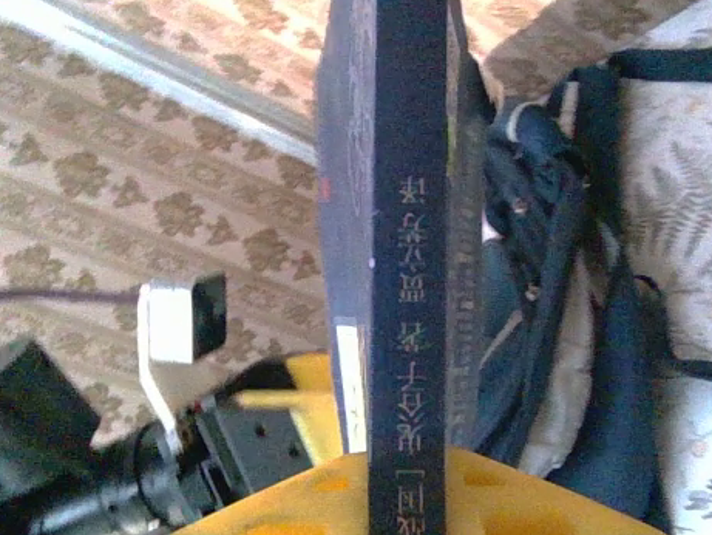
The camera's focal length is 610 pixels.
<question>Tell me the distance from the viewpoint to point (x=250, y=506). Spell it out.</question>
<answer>three inches</answer>
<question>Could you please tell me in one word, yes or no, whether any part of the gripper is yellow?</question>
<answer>Yes</answer>
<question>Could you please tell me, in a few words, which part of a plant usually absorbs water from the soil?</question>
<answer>The roots</answer>
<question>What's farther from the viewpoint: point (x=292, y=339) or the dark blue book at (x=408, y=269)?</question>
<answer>point (x=292, y=339)</answer>
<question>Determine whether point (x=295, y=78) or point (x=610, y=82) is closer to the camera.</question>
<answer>point (x=610, y=82)</answer>
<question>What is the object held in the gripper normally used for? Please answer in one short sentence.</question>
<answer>It is normally used for reading.</answer>
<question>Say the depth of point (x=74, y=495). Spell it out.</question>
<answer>twelve inches</answer>
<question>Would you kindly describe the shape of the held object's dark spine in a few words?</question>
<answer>A long, narrow rectangle</answer>
